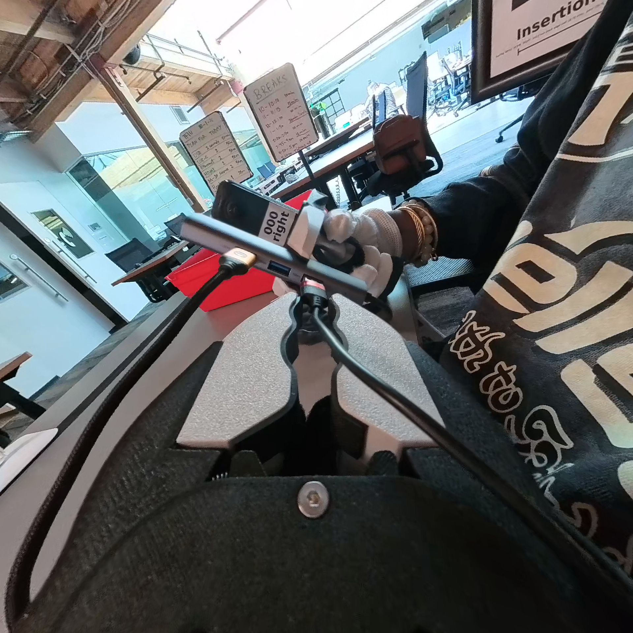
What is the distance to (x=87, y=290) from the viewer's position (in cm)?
431.8

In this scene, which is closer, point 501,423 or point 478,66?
point 501,423

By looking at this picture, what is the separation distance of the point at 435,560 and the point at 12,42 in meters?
5.956

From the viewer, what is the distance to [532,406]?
0.155 meters

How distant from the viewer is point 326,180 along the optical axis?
165.1 centimetres

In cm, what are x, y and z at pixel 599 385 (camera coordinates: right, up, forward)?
(13.9, -3.4, 13.0)

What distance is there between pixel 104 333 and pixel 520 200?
5552 mm

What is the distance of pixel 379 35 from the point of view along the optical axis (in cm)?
459.2

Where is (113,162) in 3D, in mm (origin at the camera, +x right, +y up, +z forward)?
(-3634, 2766, 4756)

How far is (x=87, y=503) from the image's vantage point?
5.2cm

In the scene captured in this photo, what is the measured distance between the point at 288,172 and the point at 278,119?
1924 mm

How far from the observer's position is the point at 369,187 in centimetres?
211.7

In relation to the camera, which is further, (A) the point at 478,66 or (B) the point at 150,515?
(A) the point at 478,66

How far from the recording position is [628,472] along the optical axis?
98 millimetres

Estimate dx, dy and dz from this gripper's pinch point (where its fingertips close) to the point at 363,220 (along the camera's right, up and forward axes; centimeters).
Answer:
(4.5, 8.0, 10.6)

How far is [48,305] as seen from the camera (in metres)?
3.845

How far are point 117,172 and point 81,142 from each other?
1.868 feet

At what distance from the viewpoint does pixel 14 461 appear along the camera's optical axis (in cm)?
41.7

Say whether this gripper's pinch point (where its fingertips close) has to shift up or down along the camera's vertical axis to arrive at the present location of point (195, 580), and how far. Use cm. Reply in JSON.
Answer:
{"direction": "down", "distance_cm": 5.0}

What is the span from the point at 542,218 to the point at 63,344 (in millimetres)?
5351

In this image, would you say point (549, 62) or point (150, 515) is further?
point (549, 62)

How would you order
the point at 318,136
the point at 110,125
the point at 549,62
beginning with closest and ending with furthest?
the point at 549,62 < the point at 318,136 < the point at 110,125

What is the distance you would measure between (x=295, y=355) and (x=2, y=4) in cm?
514.3

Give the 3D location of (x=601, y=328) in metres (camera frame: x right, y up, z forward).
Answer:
(0.150, -0.006, 0.139)

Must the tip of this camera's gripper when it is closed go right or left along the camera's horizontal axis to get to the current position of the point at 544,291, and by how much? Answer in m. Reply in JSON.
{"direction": "right", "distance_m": 0.156}

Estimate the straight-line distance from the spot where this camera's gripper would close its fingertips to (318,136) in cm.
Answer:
149.5

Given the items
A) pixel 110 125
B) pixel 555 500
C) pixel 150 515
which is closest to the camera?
pixel 150 515
